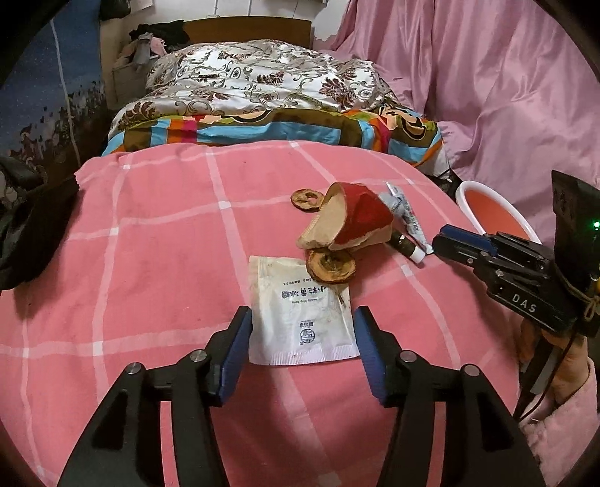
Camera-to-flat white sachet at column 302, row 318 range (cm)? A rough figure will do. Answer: 12
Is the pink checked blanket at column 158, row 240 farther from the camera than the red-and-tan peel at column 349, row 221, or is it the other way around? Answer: pink checked blanket
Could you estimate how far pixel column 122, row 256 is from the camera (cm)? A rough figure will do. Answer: 13
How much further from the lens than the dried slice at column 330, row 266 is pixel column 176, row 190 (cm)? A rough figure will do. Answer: 6
